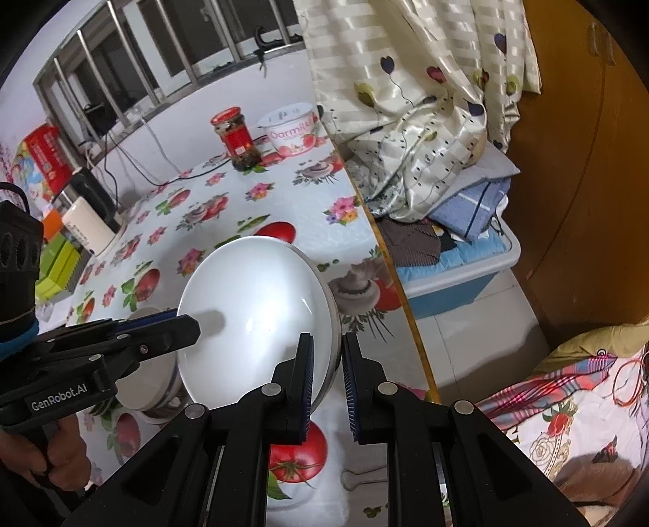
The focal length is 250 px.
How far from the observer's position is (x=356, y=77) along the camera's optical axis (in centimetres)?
42.2

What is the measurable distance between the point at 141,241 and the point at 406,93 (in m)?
0.671

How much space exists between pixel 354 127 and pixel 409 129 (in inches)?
5.74

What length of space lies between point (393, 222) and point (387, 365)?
1.649ft

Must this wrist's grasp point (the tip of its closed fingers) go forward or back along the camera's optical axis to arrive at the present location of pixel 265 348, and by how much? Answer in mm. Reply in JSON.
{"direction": "forward", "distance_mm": 31}

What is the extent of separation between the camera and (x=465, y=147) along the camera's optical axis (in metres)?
0.384

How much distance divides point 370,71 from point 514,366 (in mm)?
1040

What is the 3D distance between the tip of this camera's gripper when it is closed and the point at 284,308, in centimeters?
4.3

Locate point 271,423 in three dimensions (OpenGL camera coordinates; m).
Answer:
(-0.016, -0.046, -0.066)

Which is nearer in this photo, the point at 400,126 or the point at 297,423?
the point at 297,423

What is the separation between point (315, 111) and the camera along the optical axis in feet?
1.865

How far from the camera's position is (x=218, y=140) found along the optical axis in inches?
25.05

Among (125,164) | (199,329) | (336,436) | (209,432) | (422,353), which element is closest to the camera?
(209,432)

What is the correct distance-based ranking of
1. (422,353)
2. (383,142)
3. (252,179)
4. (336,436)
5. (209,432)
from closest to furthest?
(209,432), (336,436), (422,353), (252,179), (383,142)

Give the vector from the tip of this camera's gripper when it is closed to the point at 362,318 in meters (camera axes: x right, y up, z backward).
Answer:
(0.036, -0.005, -0.106)

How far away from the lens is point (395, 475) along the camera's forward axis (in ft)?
0.145

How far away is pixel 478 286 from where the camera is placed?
0.719m

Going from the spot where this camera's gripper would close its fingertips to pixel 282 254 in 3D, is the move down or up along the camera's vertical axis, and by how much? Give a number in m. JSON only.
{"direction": "up", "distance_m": 0.049}

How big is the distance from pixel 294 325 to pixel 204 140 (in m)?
0.738

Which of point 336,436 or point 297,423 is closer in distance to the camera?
point 297,423

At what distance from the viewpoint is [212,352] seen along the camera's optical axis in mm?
155

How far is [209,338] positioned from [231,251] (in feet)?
0.209

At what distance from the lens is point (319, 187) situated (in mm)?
375

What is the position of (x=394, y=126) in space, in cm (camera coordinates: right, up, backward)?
(15.7, 32.9, -46.5)

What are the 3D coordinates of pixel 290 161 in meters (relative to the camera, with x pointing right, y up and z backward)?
(-0.066, 0.224, -0.452)

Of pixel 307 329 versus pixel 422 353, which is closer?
pixel 307 329

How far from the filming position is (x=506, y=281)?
87.7 cm
